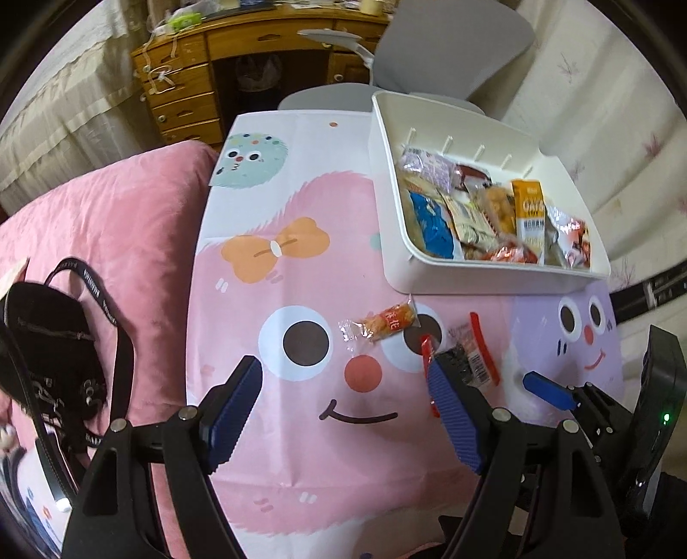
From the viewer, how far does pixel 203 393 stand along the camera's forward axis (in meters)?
0.21

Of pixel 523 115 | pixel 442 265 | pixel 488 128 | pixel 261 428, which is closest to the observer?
pixel 442 265

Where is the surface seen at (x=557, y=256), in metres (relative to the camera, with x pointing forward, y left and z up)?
(0.234, -0.254, 0.041)

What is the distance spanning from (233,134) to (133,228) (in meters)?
0.27

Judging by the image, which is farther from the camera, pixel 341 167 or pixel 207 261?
pixel 341 167

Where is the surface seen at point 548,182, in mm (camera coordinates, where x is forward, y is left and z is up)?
(310, -340, 180)

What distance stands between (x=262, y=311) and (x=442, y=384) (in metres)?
0.18

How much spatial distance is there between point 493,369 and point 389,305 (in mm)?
135

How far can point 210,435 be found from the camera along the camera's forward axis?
0.218 feet

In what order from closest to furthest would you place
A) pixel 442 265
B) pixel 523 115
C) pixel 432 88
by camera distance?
pixel 442 265 → pixel 523 115 → pixel 432 88

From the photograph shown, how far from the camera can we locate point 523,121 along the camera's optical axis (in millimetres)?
416

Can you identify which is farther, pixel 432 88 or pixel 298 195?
pixel 432 88

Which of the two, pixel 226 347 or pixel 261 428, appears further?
pixel 226 347

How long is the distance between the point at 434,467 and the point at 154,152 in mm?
784

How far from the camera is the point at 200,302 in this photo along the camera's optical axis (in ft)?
0.77

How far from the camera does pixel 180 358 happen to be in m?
0.38

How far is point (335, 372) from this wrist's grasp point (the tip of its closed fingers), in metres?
0.10

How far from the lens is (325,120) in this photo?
1.148 feet

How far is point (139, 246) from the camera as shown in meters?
0.38

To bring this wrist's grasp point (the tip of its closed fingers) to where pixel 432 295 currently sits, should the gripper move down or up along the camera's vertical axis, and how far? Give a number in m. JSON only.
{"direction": "up", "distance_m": 0.031}

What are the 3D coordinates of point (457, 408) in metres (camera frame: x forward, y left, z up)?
(0.081, -0.041, -0.042)

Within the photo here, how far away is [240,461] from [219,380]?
78mm

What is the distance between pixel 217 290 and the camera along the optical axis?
0.24 metres

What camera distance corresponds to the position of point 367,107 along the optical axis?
0.68 meters

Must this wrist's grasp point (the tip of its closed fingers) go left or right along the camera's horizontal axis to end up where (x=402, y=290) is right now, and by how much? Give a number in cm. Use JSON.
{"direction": "right", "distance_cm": 5.7}

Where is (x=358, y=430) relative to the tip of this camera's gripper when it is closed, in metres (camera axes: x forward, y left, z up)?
(0.080, -0.014, -0.087)

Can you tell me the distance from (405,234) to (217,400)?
0.15 meters
